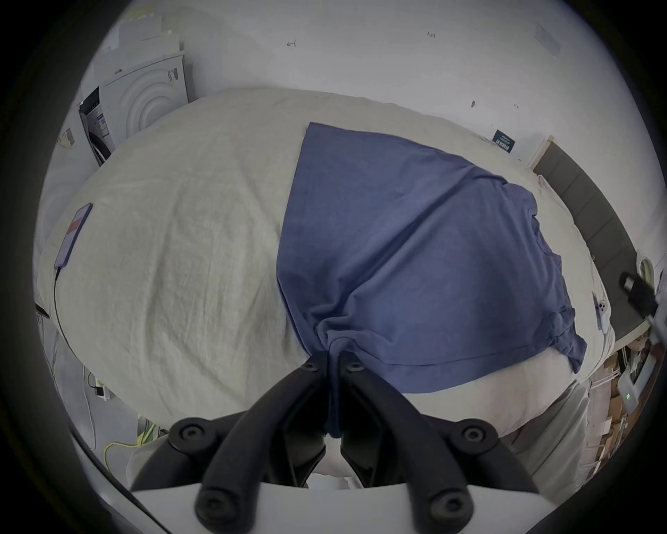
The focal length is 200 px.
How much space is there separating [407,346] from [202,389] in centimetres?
19.2

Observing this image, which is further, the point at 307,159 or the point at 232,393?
the point at 307,159

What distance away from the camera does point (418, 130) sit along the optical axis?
0.493 metres

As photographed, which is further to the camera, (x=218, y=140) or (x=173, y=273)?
(x=218, y=140)

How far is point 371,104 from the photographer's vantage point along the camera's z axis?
0.630 m

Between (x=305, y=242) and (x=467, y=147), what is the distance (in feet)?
2.434

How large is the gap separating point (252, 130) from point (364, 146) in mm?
246

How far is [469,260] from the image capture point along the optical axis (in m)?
0.236

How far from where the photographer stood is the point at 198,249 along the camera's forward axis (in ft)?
0.618

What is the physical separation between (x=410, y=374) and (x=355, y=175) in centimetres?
27.9

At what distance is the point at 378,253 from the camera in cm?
21.4

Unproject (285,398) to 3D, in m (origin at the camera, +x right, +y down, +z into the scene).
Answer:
(-0.019, 0.050, 0.064)

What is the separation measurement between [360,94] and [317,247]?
1031mm

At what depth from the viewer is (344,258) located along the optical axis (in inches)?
8.07

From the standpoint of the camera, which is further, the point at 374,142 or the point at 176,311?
the point at 374,142

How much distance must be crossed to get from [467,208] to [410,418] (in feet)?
1.165

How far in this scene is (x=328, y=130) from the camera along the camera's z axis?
36.1 centimetres

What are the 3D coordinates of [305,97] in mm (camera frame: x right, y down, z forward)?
(-107, -643, 561)

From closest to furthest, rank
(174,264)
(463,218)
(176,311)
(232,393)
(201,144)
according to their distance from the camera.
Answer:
(232,393) < (176,311) < (174,264) < (463,218) < (201,144)

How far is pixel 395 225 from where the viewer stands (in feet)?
0.771

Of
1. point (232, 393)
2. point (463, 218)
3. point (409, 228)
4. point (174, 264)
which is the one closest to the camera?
point (232, 393)

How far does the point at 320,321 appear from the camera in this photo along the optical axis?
169mm

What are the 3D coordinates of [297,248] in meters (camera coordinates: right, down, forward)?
(-0.039, -0.021, 0.205)
